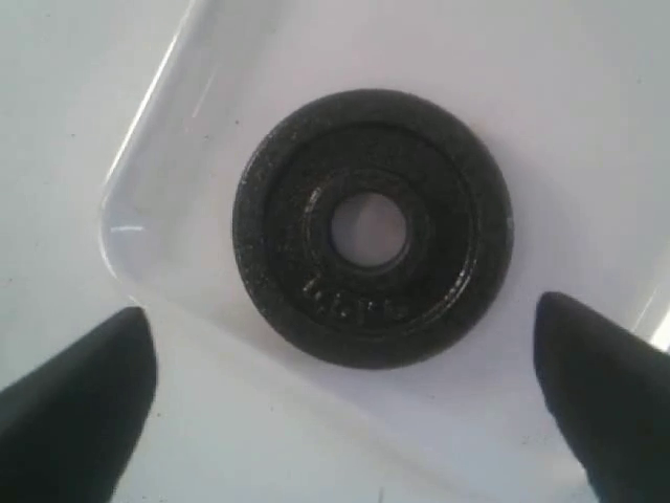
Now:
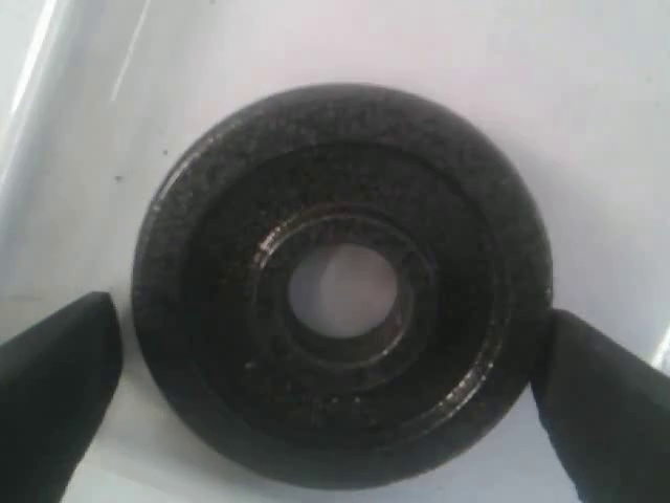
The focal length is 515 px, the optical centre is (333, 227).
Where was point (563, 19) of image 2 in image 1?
[472, 108]
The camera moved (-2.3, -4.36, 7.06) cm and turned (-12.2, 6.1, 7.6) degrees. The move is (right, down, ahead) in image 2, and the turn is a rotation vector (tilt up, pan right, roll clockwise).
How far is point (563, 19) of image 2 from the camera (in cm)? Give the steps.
Match in image 1: (472, 108)
Lens distortion: small
Without the rotation = (472, 108) rotated by (12.2, -6.1, -7.6) degrees = (398, -26)
Parallax in x = 398 - 563 = -165 px
Pixels from centre = 398 - 333 = 65 px
Depth = (focal length × move right - pixels from centre × move ahead) / parallax = (515 × (-2.3) - 65 × 7.06) / (-165) = (-1184.5 - 458.9) / (-165) = -1643.4 / (-165) = 10.0 cm
